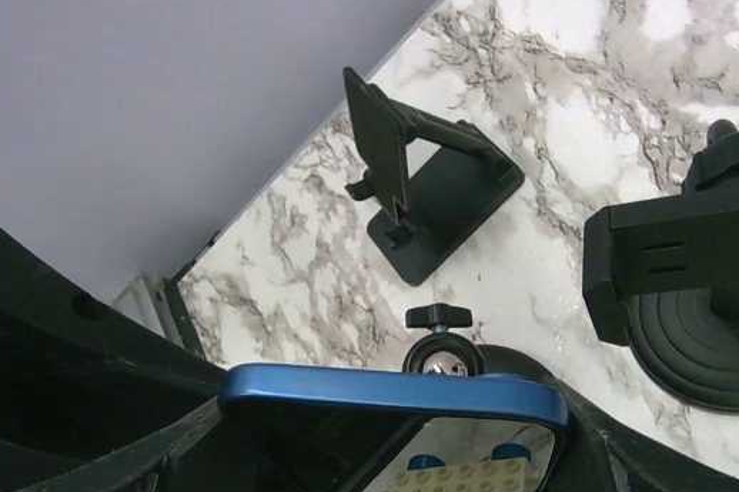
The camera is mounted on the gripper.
Test item: indicate whether the black clamp stand at column 432, row 208 is located left or right of the gripper.
Right
Moving forward 400 mm along where it's aimed, does the hand stay short of the black clamp stand at column 432, row 208? Return a boolean.
False
